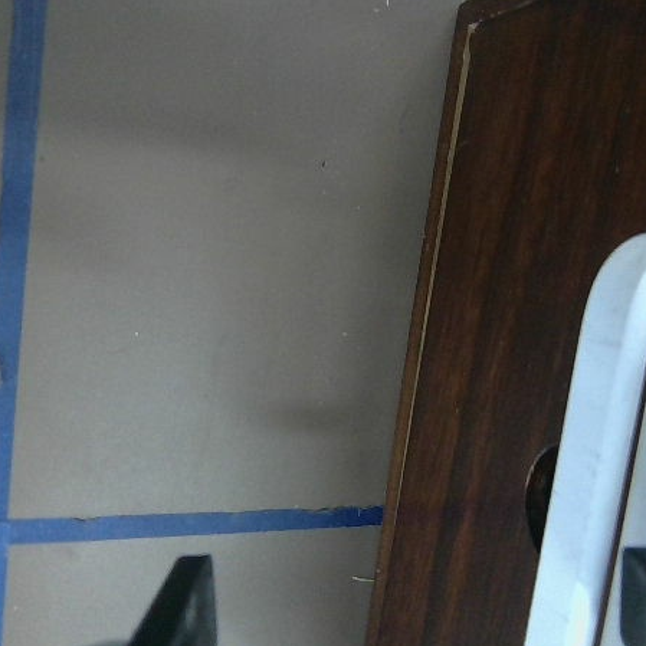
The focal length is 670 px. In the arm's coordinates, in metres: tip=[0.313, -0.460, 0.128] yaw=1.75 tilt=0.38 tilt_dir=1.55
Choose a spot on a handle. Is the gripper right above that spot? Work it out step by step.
Handle: at (620, 451)
Going straight down, the gripper lands at: (278, 413)
Offset right in the image ≈ 0.027 m
Offset up in the image ≈ 0.038 m (as if seen from straight overhead; perspective puts the point's pixel below the landing spot)
Image right, in the arm's axes = (cos(yaw), sin(yaw)) = (cos(1.75), sin(1.75)) = (-0.178, 0.984)
Image up, in the arm's axes = (-sin(yaw), cos(yaw)) = (-0.984, -0.178)
Move = offset right * image right + offset up * image up = 0.027 * (-0.178, 0.984) + 0.038 * (-0.984, -0.178) = (-0.042, 0.020) m
New position = tip + move = (0.313, -0.460) + (-0.042, 0.020) = (0.271, -0.440) m
Distance to move = sqrt((-0.042)^2 + 0.020^2) = 0.047 m
Lined up (within 0.02 m)? 0.047 >= 0.02, so no
